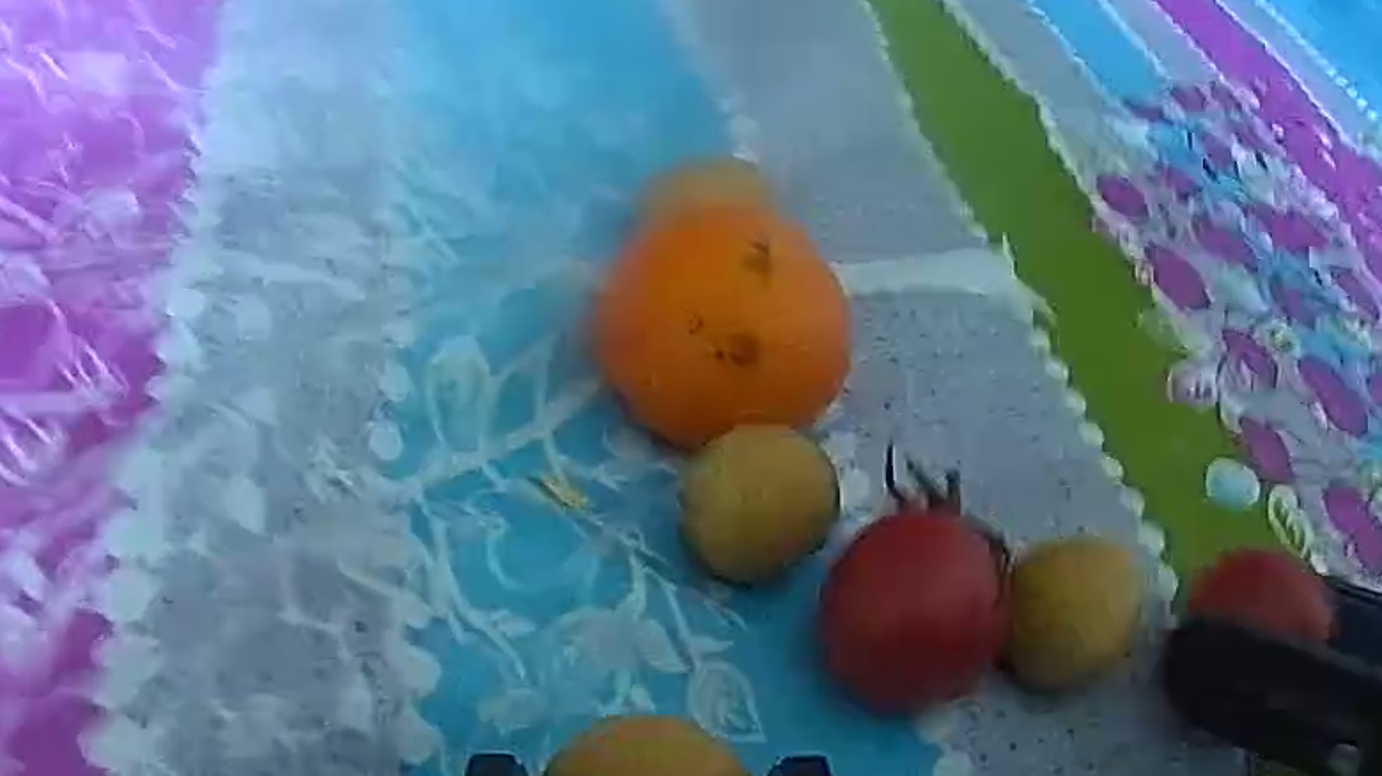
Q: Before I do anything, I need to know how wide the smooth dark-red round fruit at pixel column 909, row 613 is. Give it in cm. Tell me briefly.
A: 2.7 cm
